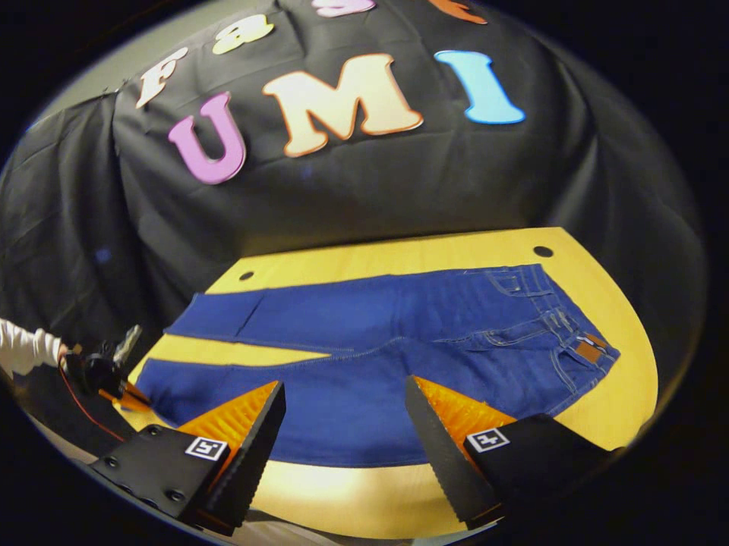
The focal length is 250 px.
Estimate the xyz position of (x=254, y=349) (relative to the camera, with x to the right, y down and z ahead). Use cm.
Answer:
(-21.8, 17.5, 42.9)

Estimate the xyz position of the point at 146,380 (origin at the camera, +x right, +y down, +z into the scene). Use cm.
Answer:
(-52.5, 29.9, 36.0)

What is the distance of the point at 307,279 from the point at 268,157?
0.406m

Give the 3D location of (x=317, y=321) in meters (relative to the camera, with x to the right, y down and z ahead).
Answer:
(-0.094, 0.111, 0.471)

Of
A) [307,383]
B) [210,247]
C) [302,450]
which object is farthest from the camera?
[210,247]

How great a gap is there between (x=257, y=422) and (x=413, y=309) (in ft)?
1.254

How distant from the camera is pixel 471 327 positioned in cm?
36.2

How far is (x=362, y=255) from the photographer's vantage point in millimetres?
666

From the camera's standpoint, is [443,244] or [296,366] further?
[443,244]

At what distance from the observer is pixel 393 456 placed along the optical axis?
211 mm

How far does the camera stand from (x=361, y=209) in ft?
2.187

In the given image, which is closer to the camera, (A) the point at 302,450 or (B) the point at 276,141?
(A) the point at 302,450

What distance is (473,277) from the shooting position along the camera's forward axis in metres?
0.466

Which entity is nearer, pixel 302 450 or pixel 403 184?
pixel 302 450

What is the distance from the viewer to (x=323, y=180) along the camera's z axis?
621 millimetres

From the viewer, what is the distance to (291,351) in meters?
0.411

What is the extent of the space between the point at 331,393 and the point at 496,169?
0.701 metres

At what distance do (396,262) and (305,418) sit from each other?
438mm

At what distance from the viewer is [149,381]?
1.168 feet

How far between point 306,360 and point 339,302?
0.551ft

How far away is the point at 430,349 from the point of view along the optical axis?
346 mm

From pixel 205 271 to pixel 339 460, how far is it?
926mm

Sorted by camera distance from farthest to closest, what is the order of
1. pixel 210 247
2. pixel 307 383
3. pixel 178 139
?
pixel 210 247 > pixel 178 139 > pixel 307 383
